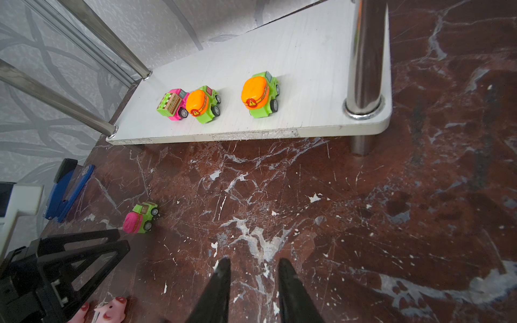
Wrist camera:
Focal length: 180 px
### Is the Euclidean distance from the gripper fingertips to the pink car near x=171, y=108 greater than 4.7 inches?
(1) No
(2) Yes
2

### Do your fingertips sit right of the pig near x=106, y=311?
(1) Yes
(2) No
1

